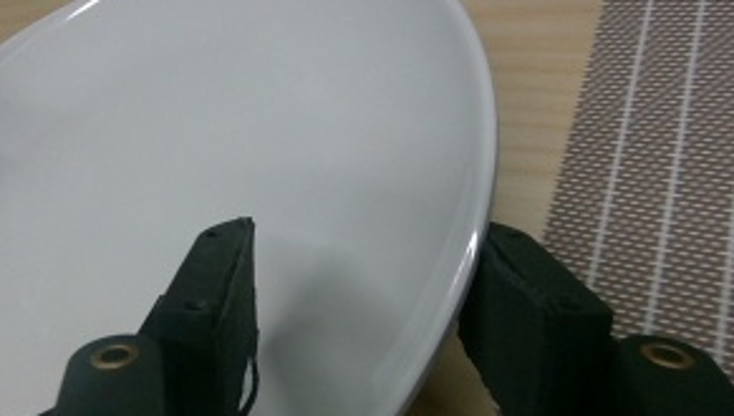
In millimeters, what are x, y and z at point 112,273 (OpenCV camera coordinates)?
(-79, 20, 162)

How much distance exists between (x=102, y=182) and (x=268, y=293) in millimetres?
89

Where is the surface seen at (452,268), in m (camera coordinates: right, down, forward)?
(0.014, 0.010, 0.094)

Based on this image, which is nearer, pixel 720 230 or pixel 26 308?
pixel 720 230

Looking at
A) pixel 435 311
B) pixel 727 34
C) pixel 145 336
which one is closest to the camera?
pixel 145 336

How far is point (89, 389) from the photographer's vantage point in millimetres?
59

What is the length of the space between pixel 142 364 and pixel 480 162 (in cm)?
6.7

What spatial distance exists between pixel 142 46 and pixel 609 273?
0.170 metres

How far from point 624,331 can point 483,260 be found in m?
0.054

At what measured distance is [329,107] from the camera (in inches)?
6.29

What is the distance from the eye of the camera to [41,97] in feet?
0.649

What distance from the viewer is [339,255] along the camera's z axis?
0.413 feet

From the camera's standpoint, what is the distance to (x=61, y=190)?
0.597ft

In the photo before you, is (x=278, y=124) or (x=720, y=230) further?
(x=278, y=124)

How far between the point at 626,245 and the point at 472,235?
0.059 metres

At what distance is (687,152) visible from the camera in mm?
144

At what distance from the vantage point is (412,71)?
0.138m

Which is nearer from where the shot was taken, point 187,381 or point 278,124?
point 187,381

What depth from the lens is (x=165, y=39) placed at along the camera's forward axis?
7.65 inches

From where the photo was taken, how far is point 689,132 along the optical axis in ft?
0.482

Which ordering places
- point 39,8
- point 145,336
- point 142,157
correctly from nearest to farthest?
1. point 145,336
2. point 142,157
3. point 39,8

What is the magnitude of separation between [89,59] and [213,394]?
0.176 metres

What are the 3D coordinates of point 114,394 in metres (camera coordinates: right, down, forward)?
(-0.028, 0.021, 0.058)
